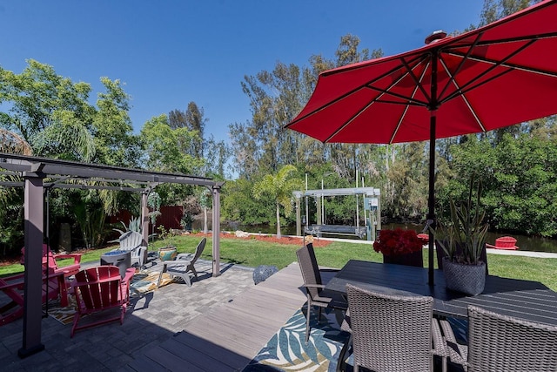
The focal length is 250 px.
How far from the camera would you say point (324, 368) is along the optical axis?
7.07 feet

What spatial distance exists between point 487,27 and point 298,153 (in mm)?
20319

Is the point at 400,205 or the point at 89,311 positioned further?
the point at 400,205

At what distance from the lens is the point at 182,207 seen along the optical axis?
1400 cm

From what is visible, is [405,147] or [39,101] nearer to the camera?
[39,101]

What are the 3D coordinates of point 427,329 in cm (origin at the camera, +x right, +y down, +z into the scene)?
(85, 82, 141)

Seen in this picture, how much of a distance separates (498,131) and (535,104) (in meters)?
17.4

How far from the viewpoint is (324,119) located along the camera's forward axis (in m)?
2.84

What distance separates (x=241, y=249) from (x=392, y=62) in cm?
767

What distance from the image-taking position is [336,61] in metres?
19.6

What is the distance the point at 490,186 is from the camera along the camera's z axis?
13.9 metres

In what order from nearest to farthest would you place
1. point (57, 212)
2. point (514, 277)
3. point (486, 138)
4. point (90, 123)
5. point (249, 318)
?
1. point (249, 318)
2. point (514, 277)
3. point (57, 212)
4. point (90, 123)
5. point (486, 138)

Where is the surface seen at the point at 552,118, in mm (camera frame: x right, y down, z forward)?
(16861, -4182, 15188)

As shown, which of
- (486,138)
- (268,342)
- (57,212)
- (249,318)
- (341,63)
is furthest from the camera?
(341,63)

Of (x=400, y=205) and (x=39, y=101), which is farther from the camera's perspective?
(x=400, y=205)

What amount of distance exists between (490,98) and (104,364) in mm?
5040

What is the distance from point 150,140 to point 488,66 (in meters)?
13.7

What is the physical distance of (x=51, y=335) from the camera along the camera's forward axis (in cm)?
317

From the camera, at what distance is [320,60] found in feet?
65.8

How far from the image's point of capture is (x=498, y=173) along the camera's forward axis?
13102mm

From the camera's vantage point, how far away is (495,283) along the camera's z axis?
7.30 feet

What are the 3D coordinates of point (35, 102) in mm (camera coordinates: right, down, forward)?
(-9859, -3386, 9992)

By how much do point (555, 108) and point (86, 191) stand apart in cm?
1193
